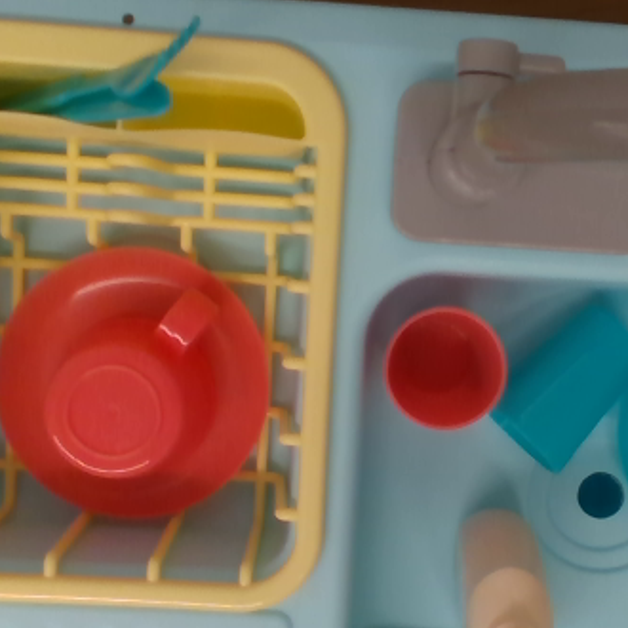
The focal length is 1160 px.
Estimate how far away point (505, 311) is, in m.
0.441
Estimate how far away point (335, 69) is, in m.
0.373
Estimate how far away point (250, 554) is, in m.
0.396
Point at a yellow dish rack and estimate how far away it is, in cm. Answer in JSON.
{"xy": [0, 195], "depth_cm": 41.3}
